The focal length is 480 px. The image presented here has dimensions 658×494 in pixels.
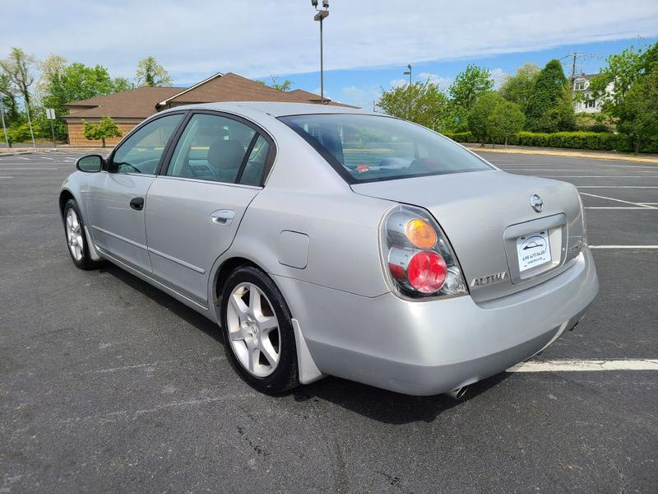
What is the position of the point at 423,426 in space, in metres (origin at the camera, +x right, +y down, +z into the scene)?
(0.46, 0.88, 2.36)

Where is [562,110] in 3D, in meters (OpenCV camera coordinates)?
(24.07, -14.05, 49.97)

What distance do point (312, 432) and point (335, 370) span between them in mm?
338

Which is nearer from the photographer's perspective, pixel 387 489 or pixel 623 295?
pixel 387 489

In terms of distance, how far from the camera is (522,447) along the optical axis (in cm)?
220

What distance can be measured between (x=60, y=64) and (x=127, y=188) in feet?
270

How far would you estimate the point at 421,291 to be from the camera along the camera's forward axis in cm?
195

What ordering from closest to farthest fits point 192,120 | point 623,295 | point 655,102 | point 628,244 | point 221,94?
point 192,120 < point 623,295 < point 628,244 < point 655,102 < point 221,94

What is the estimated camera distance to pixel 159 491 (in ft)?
6.36

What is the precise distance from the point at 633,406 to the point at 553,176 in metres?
15.2

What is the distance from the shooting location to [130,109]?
4694 cm

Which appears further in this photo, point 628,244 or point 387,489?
point 628,244

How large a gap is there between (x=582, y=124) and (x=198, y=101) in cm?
3757

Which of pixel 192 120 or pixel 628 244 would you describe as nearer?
pixel 192 120

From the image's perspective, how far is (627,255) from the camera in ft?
18.3

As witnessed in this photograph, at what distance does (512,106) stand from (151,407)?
4690cm

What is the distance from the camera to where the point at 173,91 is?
167ft

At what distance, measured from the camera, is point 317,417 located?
2.44 metres

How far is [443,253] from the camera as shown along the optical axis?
2.00 m

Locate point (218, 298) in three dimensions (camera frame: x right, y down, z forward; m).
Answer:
(-0.66, 0.31, 2.88)

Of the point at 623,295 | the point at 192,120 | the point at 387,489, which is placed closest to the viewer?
the point at 387,489

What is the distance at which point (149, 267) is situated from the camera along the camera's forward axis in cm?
349

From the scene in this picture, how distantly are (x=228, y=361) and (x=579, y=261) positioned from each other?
6.96 feet
